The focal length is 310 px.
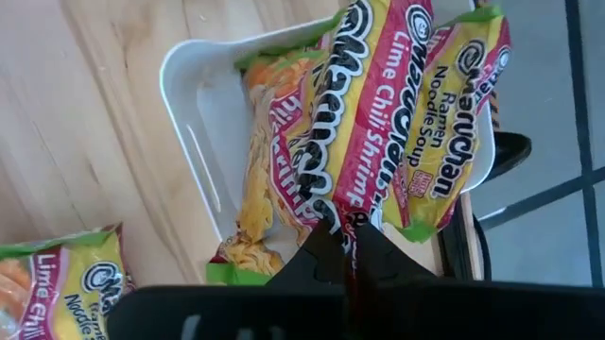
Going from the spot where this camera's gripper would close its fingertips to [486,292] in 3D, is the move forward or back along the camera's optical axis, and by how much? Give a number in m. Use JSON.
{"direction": "back", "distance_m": 0.074}

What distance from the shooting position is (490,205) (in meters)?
1.340

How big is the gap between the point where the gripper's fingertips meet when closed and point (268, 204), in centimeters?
3.3

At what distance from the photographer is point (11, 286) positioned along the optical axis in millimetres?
192

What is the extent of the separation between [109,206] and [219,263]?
0.475 feet

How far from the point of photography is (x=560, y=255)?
1486 mm

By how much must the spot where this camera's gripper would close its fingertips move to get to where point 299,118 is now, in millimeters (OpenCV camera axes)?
(-14, -40, 15)

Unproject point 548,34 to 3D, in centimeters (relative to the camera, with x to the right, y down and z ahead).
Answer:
(102.6, -58.7, 128.8)

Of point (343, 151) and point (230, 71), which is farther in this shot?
point (230, 71)

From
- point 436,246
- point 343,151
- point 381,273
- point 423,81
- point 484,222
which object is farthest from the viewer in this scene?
point 484,222

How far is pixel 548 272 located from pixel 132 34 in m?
1.916

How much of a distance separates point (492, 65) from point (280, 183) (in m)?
0.143

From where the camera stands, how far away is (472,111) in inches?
6.91

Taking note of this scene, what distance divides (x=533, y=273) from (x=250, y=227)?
179.6 cm

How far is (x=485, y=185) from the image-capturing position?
1323 millimetres

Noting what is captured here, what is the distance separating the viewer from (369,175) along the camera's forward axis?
0.100 m

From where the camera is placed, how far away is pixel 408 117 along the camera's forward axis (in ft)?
0.351

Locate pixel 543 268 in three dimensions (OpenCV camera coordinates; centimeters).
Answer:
(114.5, 47.1, 147.2)

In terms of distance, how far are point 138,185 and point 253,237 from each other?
153 mm

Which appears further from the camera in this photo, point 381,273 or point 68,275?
point 68,275

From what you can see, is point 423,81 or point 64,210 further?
point 64,210

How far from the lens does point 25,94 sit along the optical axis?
0.695 feet

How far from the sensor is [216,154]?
249 mm

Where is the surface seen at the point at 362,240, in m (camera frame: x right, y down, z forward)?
(0.014, 0.018, 0.080)

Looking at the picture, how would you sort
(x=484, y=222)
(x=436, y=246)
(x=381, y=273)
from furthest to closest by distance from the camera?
1. (x=484, y=222)
2. (x=436, y=246)
3. (x=381, y=273)

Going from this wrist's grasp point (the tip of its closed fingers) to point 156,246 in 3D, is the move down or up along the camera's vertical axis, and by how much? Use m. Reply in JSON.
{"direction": "down", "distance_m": 0.043}

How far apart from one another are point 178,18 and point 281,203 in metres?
0.188
